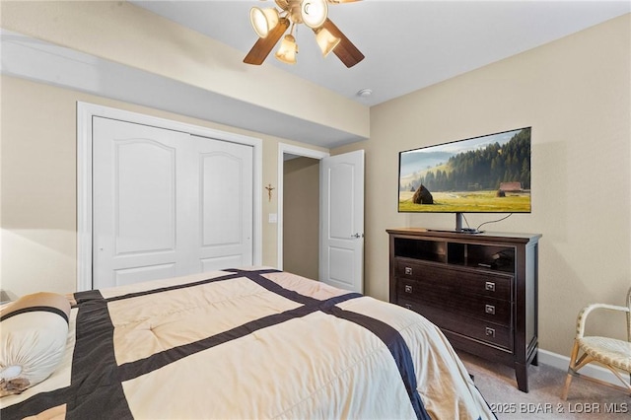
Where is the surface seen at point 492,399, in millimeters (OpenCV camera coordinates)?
(1167, 1251, 1764)

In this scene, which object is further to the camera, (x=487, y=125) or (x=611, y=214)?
(x=487, y=125)

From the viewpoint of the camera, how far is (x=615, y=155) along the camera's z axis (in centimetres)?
191

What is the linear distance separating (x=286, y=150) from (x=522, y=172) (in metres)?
2.54

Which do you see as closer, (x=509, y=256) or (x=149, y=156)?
(x=509, y=256)

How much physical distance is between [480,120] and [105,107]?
134 inches

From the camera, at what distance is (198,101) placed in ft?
7.76

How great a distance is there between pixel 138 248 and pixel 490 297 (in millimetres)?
3013

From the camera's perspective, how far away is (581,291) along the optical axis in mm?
2043

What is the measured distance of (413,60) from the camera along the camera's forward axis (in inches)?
96.8

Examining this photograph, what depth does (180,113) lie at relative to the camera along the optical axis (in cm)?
269

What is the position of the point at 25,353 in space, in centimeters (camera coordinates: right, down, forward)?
(-80, 39, 73)

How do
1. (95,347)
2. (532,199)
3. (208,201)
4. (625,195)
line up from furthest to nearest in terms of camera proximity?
(208,201)
(532,199)
(625,195)
(95,347)

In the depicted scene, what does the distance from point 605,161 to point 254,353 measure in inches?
106

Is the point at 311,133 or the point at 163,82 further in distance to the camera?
the point at 311,133

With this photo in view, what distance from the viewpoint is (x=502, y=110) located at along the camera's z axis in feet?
8.02

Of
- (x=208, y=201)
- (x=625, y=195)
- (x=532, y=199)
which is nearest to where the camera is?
(x=625, y=195)

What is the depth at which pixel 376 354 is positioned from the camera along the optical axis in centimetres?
96

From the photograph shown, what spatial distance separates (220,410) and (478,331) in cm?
209

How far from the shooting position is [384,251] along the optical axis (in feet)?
11.0

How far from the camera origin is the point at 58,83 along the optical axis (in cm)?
202

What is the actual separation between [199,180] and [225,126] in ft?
2.25

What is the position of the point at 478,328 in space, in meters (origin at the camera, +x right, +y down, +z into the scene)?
(1.25, 0.91, 2.06)
